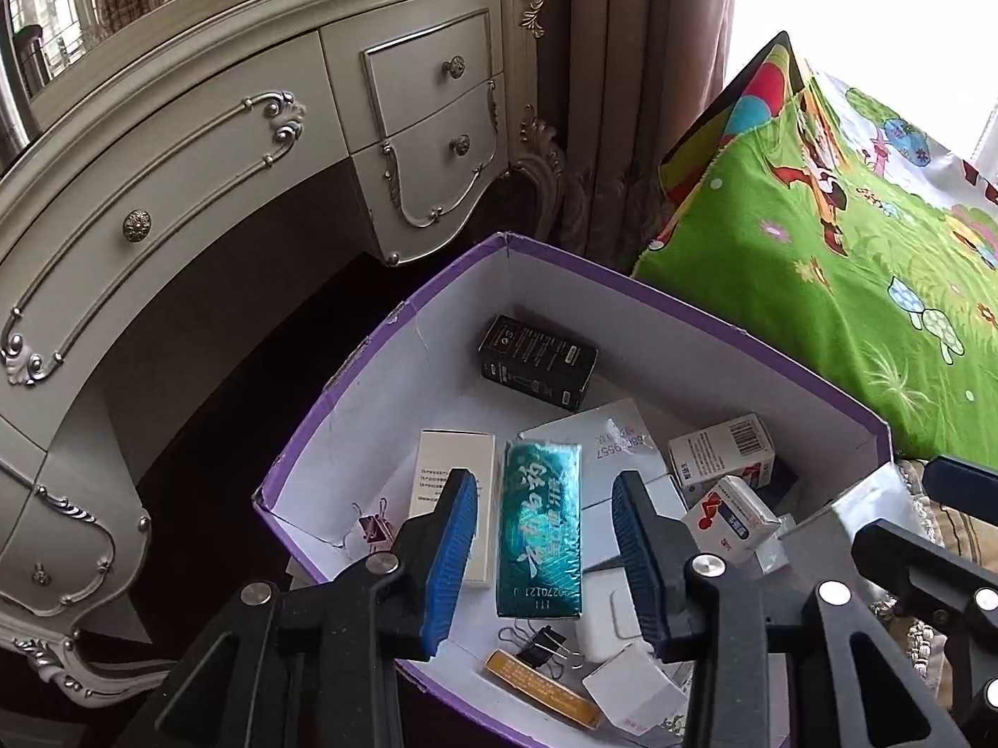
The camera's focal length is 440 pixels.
Query: With the gripper camera view in mind, would the black box at (531, 360) be wider than 30 mm?
Result: Yes.
Query: Locate the black box at (531, 360) first; is the white box at (735, 447) on its left or right side in the image?
Result: Right.
